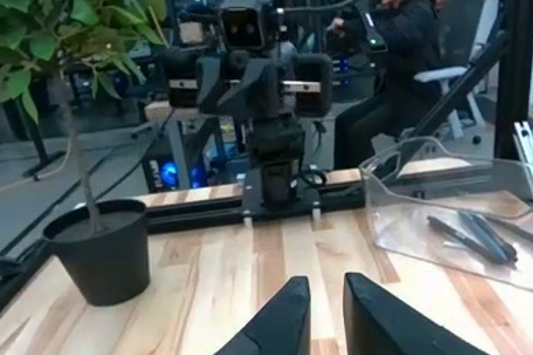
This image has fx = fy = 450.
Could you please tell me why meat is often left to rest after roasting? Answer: Resting helps the meat keep more of its juices when it is cut.
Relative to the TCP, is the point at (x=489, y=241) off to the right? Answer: Yes
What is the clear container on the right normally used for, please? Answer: It is normally used for holding or storing things.
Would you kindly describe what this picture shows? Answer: A wooden tabletop holds a plant in a black pot and a clear container with dark items inside, with black robotic equipment behind them, a seated person in the background and dark gripper fingers at the bottom edge.
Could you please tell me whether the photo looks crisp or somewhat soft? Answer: The photo looks somewhat soft, with fine details a little blurred.
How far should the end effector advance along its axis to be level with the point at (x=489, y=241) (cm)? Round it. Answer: 34 cm
